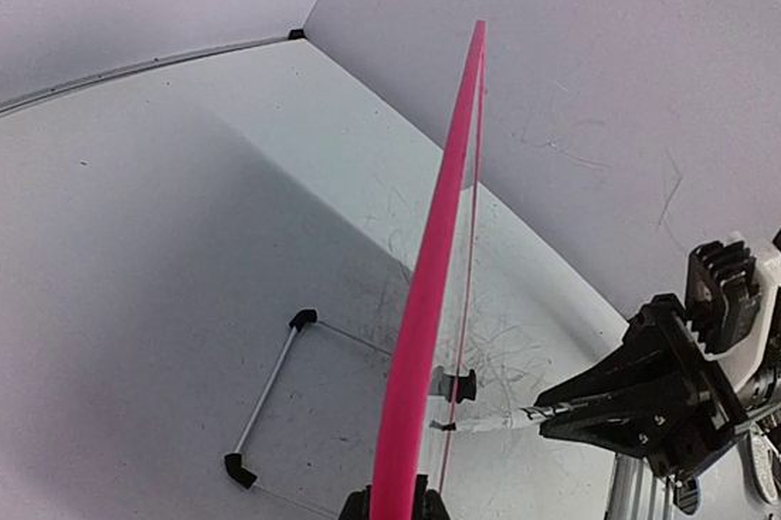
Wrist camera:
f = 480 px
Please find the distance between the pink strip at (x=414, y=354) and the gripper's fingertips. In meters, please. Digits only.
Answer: 0.04
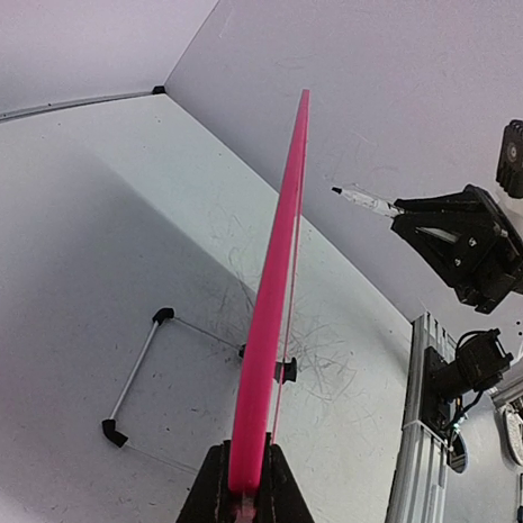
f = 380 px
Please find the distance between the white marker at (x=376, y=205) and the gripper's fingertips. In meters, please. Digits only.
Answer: 0.22
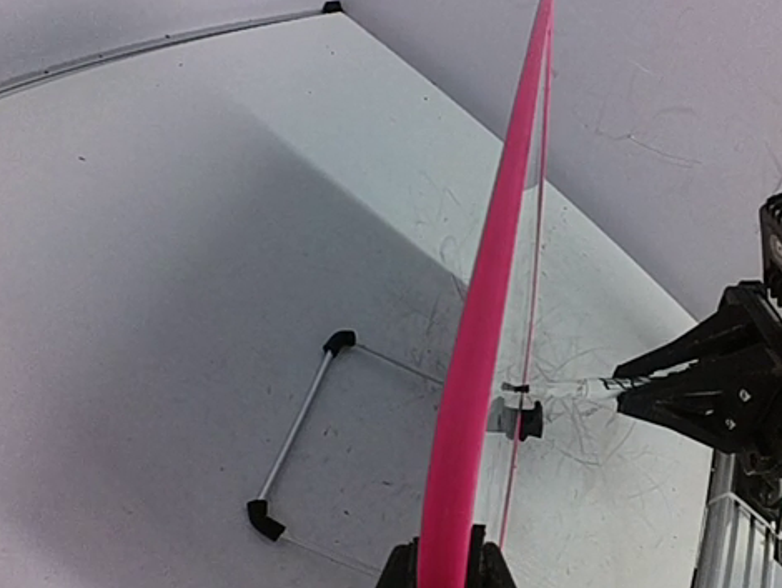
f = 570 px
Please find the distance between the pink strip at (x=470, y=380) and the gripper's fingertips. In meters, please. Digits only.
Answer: 0.04
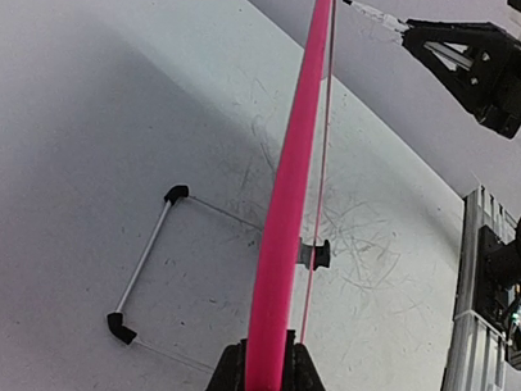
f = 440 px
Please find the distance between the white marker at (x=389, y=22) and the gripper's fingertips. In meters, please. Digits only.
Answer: 0.28
